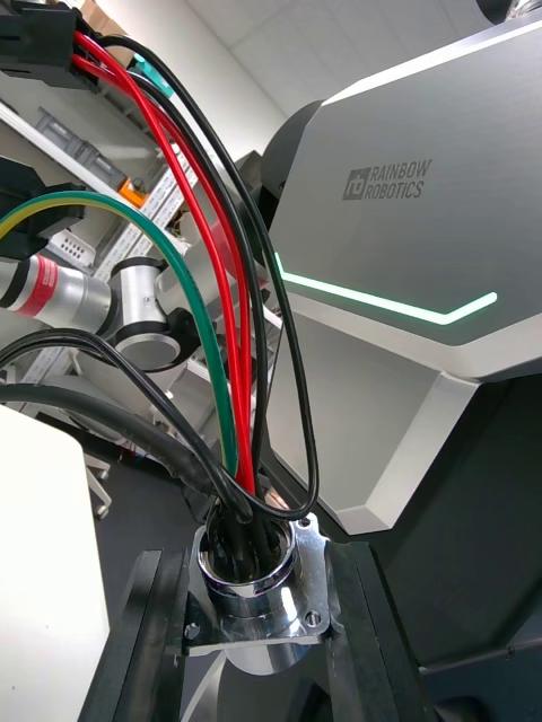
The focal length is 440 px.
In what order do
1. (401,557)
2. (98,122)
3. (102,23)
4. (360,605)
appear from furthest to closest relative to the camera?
(98,122) → (102,23) → (401,557) → (360,605)

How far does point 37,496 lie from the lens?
73.3cm

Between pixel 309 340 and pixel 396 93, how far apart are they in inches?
5.49

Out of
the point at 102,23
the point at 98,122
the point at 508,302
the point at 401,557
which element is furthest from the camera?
the point at 98,122

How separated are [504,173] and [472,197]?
1.4 centimetres

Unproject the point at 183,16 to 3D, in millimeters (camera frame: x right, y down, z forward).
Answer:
(-491, -2019, 2571)

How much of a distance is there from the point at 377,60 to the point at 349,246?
2.374m

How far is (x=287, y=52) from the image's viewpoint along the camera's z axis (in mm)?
2432

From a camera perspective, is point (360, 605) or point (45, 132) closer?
point (360, 605)

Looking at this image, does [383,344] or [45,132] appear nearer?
[383,344]

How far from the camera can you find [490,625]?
0.186m

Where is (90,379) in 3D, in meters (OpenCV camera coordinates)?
(-0.955, 0.110, 2.394)

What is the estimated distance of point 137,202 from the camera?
2.514 m

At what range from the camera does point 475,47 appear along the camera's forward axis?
0.606ft

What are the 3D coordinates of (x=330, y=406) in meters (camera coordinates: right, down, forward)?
(0.034, 0.026, 0.239)

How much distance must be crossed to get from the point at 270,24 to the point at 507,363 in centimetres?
278.0

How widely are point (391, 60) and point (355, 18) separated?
0.806 ft

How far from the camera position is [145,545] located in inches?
88.42

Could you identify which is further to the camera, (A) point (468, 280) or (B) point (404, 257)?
(B) point (404, 257)

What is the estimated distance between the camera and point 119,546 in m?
2.096

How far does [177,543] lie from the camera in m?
2.480

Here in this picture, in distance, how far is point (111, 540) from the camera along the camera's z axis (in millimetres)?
2088

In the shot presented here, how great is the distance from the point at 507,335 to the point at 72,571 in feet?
2.206
